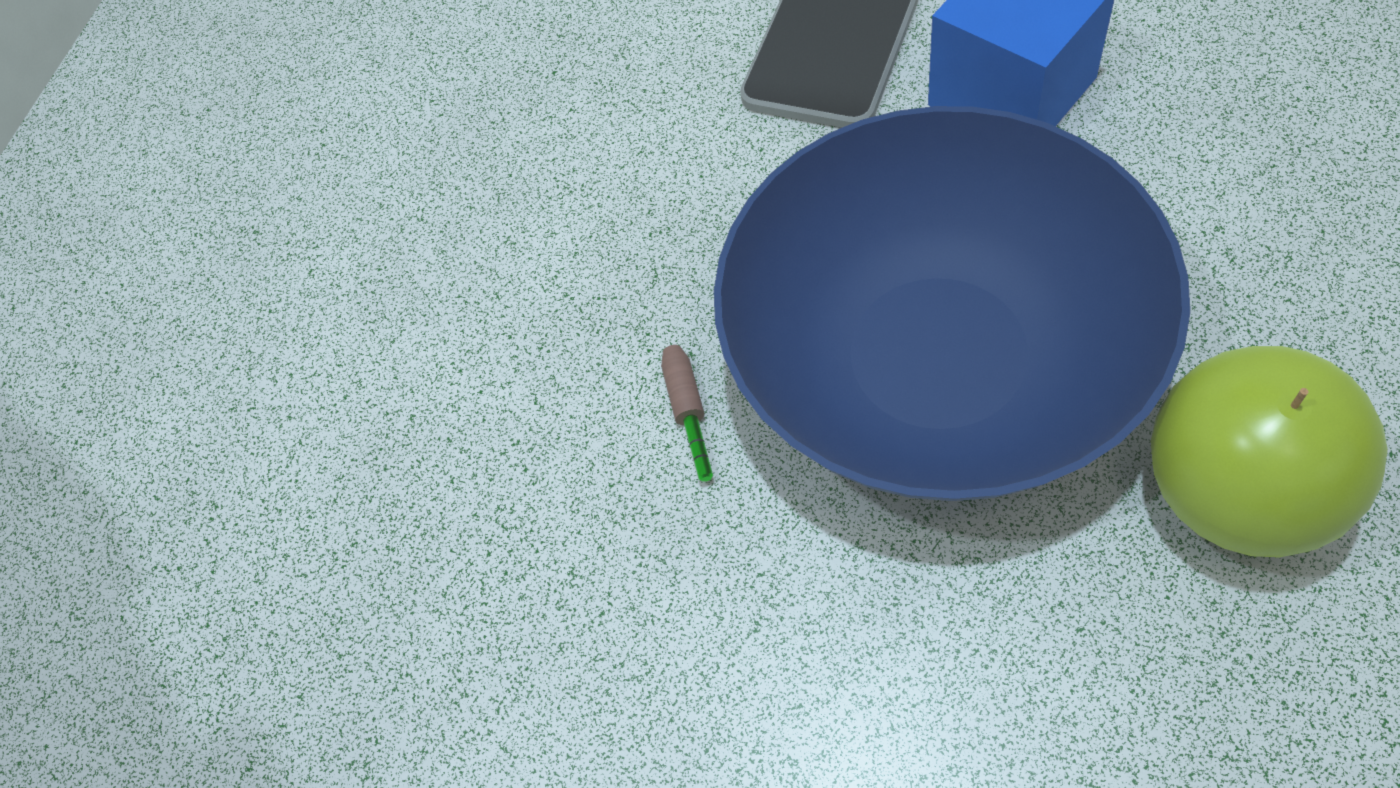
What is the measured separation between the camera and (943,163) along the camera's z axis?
1.637 ft

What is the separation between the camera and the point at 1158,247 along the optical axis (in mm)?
446

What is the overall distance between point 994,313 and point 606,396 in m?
0.172

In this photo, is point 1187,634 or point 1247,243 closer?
point 1187,634

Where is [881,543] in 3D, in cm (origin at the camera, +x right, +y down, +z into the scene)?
(7.2, 5.9, 45.6)

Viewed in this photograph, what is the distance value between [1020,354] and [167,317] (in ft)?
1.326

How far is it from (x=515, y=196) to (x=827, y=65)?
0.550 ft

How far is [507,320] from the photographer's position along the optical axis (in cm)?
53.3

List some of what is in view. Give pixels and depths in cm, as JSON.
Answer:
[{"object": "cube", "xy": [1016, 54], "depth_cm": 49.1}]

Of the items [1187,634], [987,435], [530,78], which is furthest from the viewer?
[530,78]

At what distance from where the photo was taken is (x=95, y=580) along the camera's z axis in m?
0.498

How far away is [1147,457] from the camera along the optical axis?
1.502 ft

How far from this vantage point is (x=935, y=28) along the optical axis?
51.3cm

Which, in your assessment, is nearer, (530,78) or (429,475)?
(429,475)

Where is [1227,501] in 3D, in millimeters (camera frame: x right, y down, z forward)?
(180, 37, 392)

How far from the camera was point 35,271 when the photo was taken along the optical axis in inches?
23.16

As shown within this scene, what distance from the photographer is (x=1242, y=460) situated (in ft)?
1.265

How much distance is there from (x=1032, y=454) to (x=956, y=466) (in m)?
0.029
